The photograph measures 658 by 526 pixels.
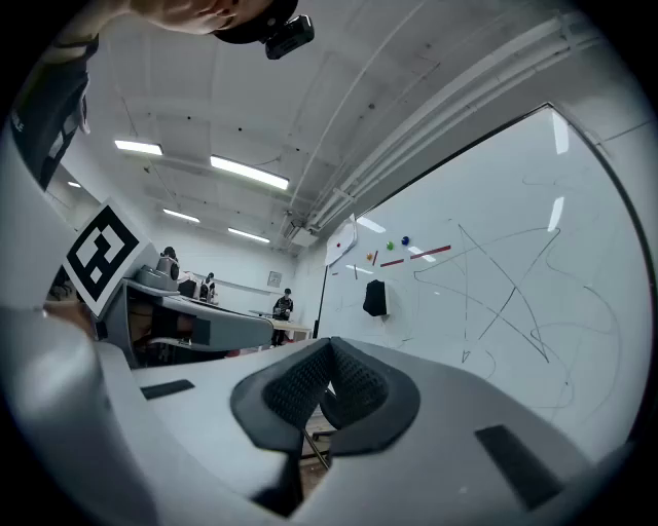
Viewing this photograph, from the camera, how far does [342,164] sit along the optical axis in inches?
89.32

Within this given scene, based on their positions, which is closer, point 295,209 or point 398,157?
point 398,157

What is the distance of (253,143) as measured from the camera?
2.170 meters

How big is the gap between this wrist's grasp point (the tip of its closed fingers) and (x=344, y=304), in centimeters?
63.4

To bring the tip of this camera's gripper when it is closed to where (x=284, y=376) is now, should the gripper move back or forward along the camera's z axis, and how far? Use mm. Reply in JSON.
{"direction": "back", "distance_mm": 44}

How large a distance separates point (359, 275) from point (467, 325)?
1.504 feet

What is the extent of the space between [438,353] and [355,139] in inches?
108.48

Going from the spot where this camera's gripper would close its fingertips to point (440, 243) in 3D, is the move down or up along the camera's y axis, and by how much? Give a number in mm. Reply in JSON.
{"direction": "up", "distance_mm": 102}

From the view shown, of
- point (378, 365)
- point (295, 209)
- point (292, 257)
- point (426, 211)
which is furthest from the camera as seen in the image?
point (292, 257)

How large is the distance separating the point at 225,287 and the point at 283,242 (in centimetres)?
255.8

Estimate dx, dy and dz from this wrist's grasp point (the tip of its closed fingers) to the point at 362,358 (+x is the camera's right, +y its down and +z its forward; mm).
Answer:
(24, 1, -28)

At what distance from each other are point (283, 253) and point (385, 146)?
526.0 centimetres

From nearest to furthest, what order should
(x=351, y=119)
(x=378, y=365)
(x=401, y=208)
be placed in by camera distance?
(x=378, y=365) → (x=401, y=208) → (x=351, y=119)

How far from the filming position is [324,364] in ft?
0.312

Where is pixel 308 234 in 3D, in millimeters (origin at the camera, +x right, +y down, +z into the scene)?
(-541, -644, 3674)

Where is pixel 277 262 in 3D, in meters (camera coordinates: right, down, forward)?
(-2.076, 0.038, 5.739)

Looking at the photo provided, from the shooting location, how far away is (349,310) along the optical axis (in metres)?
0.672

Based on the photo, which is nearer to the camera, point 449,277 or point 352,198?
point 449,277

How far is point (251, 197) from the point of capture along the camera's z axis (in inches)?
132.84

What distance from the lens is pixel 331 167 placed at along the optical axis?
8.418ft

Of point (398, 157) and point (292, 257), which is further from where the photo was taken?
point (292, 257)

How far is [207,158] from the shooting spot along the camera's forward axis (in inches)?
93.84

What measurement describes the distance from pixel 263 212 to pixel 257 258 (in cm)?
221.3

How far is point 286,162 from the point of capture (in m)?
2.531

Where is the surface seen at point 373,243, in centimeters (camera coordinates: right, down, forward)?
(18.1, -7.5, 65.0)

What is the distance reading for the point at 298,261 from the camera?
594.5 centimetres
